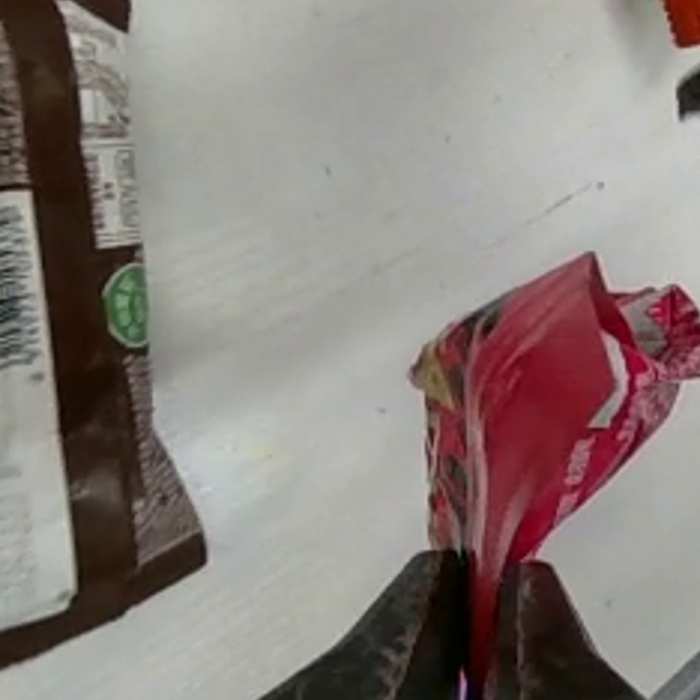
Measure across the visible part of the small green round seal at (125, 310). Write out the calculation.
True size: about 1.5 cm
Opposite edges: (125, 264), (125, 345)
Size in the image = 345 - 264 = 81 px
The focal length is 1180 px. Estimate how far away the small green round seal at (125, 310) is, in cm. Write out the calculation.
Distance from the camera = focal length * true size / size in the image = 1180 * 1.5 / 81 = 21.9 cm
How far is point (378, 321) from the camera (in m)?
0.284
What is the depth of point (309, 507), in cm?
28.0
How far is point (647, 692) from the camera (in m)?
0.372
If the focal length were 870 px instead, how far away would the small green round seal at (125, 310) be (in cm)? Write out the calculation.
Distance from the camera = focal length * true size / size in the image = 870 * 1.5 / 81 = 16.1 cm
